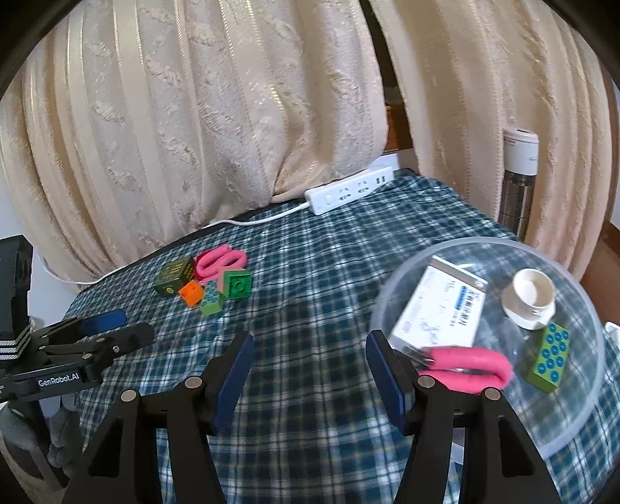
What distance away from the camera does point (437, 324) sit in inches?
6.44

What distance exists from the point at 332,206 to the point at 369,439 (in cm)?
38.2

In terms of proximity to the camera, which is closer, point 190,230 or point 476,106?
point 476,106

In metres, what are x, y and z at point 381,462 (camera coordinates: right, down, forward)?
(0.048, 0.130, 0.120)

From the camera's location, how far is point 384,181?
1.449ft

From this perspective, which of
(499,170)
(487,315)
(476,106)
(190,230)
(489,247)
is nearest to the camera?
(487,315)

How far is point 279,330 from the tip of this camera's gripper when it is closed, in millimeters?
121

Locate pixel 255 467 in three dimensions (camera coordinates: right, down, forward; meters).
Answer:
(-0.044, 0.150, 0.135)

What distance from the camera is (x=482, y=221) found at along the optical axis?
0.914ft

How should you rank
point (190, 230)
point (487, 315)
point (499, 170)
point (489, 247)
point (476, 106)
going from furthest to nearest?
point (190, 230) → point (499, 170) → point (476, 106) → point (489, 247) → point (487, 315)

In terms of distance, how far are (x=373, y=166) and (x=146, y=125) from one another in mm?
512

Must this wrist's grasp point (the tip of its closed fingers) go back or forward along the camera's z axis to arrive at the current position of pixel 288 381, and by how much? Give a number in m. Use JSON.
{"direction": "forward", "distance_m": 0.065}

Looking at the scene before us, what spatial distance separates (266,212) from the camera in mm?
502

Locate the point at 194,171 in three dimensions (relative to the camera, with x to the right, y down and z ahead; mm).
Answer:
(-261, -225, 452)

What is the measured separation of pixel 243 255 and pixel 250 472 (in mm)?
295

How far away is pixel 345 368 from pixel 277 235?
0.917ft

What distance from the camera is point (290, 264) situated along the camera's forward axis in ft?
1.09

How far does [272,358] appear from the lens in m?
0.22

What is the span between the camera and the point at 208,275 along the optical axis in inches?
13.25

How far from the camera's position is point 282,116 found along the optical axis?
0.39m

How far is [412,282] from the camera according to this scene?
7.96 inches

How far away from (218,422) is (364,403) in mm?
130

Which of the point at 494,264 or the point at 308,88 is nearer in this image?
the point at 494,264

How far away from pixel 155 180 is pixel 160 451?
54.3 cm

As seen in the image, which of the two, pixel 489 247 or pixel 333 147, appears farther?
pixel 333 147

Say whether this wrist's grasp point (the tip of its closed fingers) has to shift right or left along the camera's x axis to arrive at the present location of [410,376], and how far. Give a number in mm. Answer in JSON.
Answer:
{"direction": "right", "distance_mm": 36}

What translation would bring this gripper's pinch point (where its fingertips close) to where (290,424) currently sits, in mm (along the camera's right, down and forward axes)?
(-18, 83, 32)
